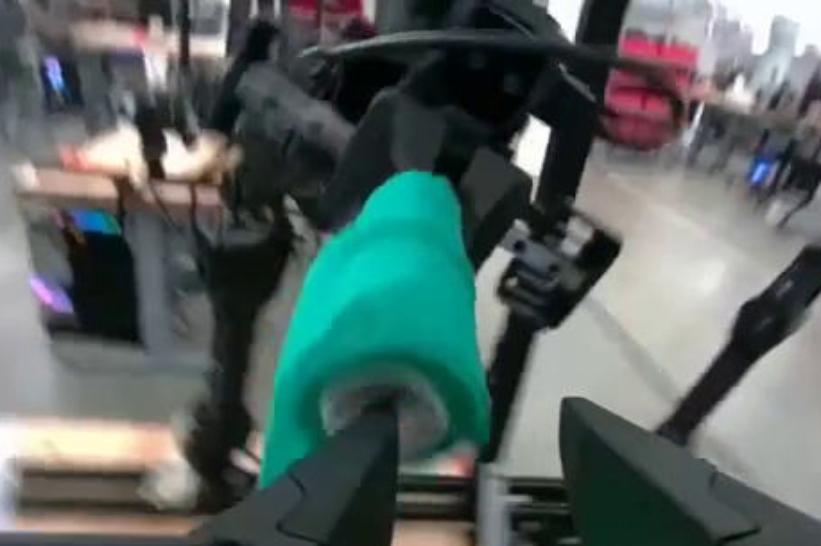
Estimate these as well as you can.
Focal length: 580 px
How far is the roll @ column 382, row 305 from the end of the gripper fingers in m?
0.036 m.

